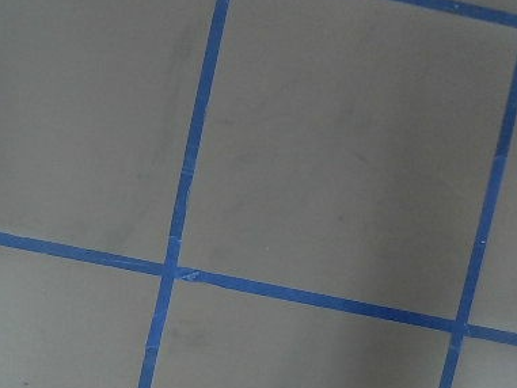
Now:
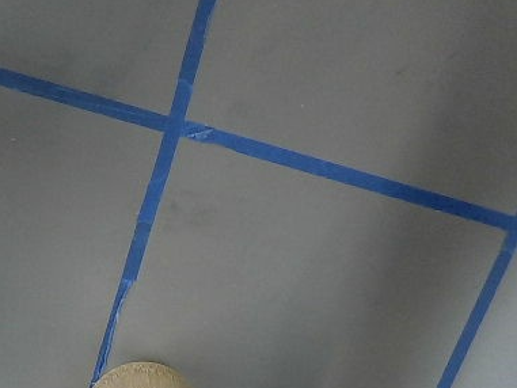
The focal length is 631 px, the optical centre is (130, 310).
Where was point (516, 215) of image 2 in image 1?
[455, 319]
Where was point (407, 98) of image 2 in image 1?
[350, 236]
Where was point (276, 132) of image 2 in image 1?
[250, 269]
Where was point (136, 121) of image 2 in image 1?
[139, 269]
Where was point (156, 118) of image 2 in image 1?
[154, 266]
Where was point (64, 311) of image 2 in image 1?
out of view
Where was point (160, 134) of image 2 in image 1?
[159, 278]
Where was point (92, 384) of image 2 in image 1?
out of view
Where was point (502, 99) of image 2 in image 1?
[426, 231]
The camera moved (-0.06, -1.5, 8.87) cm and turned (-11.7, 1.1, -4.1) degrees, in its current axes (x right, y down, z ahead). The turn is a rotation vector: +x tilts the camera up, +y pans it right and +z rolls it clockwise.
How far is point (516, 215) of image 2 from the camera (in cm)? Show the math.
Same point in image 1: (455, 319)
Lens distortion: small
Without the rotation = (455, 319) rotated by (11.7, -1.1, 4.1) degrees = (447, 213)
Shift in x = 447 − 516 = -69 px
Pixels from centre = 447 − 130 = 317 px
Depth = (focal length × move right − pixels from centre × move ahead) ÷ shift = (631 × (-0.06) − 317 × 8.87) ÷ (-69) = (-37.86 − 2811.79) ÷ (-69) = -2849.65 ÷ (-69) = 41.3 cm
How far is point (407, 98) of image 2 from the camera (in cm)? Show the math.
Same point in image 1: (350, 236)
Lens distortion: small
Without the rotation = (350, 236) rotated by (11.7, -1.1, 4.1) degrees = (355, 118)
Shift in x = 355 − 407 = -52 px
Pixels from centre = 355 − 130 = 225 px
Depth = (focal length × move right − pixels from centre × move ahead) ÷ shift = (631 × (-0.06) − 225 × 8.87) ÷ (-52) = (-37.86 − 1995.75) ÷ (-52) = -2033.61 ÷ (-52) = 39.1 cm
